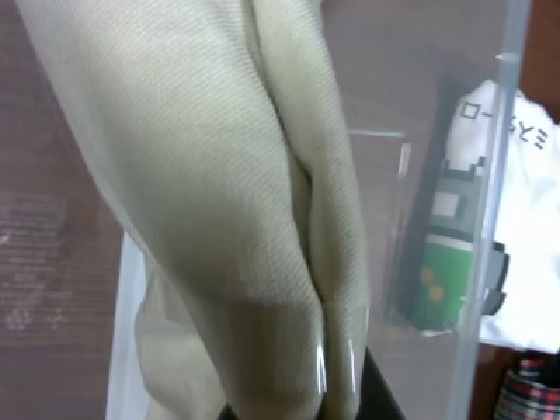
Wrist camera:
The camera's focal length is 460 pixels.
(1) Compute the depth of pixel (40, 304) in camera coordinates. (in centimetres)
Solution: 21.2cm.
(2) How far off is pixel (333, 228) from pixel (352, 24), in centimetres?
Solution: 22.9cm.
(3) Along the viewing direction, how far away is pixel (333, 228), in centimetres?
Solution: 7.7cm.
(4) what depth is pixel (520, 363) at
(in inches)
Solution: 13.6in.
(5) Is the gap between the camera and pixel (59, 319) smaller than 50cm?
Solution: Yes.
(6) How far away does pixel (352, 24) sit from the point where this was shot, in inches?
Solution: 10.7in.
